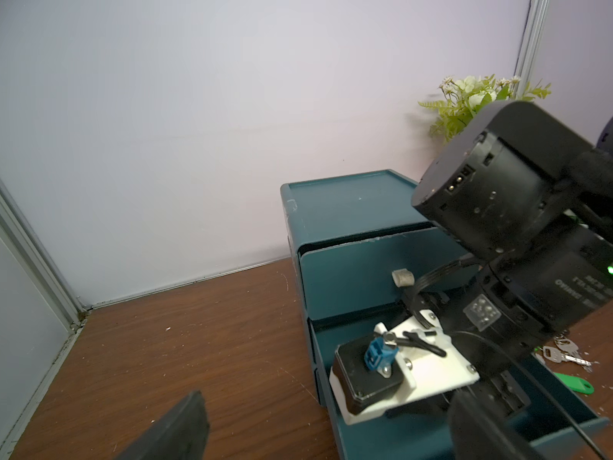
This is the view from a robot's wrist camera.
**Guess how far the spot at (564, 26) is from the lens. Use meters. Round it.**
Approx. 0.59 meters.

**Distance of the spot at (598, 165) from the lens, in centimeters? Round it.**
Approx. 11 centimeters.

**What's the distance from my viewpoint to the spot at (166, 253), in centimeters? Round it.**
Approx. 61 centimeters.

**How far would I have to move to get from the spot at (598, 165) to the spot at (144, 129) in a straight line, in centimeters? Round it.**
Approx. 61 centimeters.

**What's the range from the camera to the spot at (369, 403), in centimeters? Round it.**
Approx. 13 centimeters.

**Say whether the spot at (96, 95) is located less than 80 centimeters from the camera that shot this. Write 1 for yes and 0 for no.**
1

